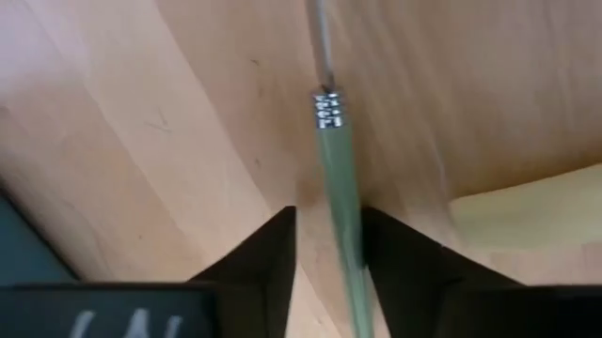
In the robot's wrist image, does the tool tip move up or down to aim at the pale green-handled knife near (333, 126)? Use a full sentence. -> For pointing at the pale green-handled knife near (333, 126), the required shift in the wrist image is up.
